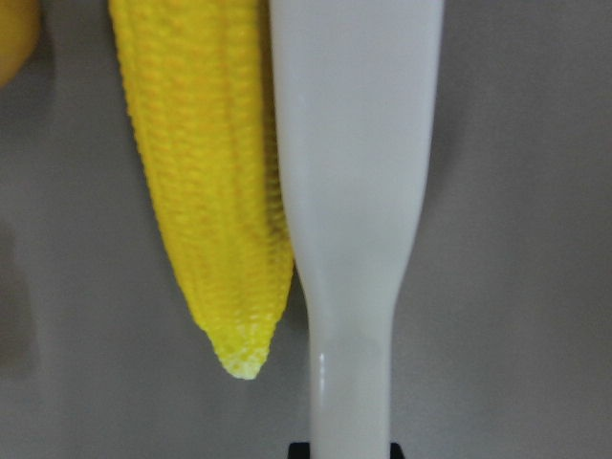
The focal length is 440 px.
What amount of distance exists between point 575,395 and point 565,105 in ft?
0.441

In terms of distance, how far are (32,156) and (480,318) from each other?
193 mm

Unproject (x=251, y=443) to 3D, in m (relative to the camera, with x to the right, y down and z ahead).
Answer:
(-0.028, 0.108, 0.223)

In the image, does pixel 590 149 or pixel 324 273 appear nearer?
pixel 324 273

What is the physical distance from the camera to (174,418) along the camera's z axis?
21.9cm

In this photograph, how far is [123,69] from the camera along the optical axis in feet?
0.434

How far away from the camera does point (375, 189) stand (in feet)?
0.357

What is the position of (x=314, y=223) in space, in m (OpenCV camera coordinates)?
(0.002, -0.001, 0.111)

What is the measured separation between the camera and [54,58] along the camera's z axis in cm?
15.5

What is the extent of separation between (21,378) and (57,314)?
0.046 m

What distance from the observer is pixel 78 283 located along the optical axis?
190mm

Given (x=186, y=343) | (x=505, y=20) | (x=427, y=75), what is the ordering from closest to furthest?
1. (x=427, y=75)
2. (x=505, y=20)
3. (x=186, y=343)

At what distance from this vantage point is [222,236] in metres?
0.141

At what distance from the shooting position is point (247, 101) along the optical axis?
0.402 feet

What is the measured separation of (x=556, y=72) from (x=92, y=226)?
0.182m

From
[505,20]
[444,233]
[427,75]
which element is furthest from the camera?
[444,233]

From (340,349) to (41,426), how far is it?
19.1 cm

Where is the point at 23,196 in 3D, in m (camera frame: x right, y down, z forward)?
(-0.113, -0.013, 0.176)

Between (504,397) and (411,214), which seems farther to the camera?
(504,397)

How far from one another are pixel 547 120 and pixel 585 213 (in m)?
0.042

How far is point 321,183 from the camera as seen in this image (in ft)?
0.355

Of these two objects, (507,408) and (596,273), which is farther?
(507,408)

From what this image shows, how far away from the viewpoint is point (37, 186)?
0.174 m
